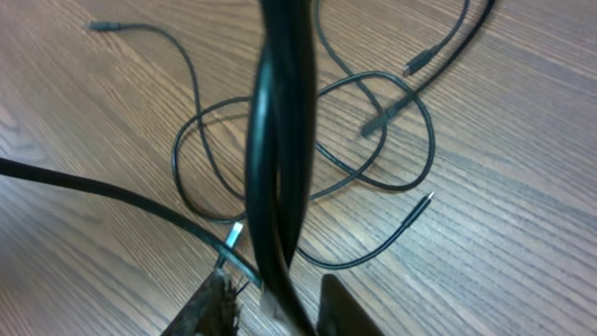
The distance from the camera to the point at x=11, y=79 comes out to 17.8 inches.
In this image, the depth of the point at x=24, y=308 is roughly 14.2 inches.
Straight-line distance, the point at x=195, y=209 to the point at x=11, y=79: 13.0 inches.
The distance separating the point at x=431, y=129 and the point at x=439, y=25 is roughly 4.3 inches.
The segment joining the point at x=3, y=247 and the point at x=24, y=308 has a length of 2.9 inches.
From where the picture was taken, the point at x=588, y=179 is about 11.6 inches away.
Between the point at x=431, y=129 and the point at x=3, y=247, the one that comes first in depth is the point at x=431, y=129.
